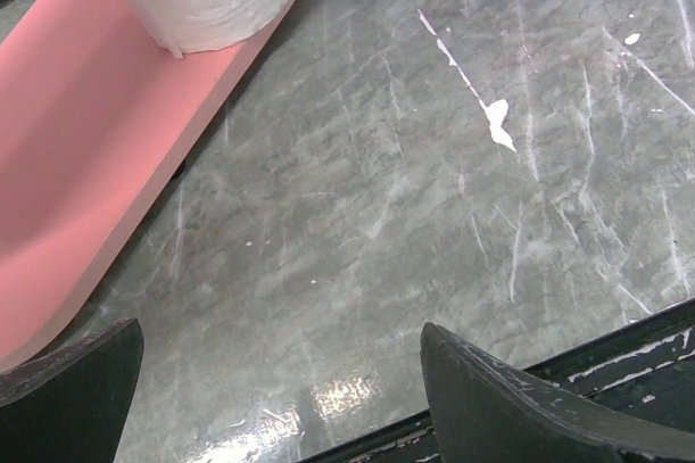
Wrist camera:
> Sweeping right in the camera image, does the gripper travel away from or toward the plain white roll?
Away from.
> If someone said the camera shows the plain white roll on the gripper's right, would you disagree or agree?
Disagree.
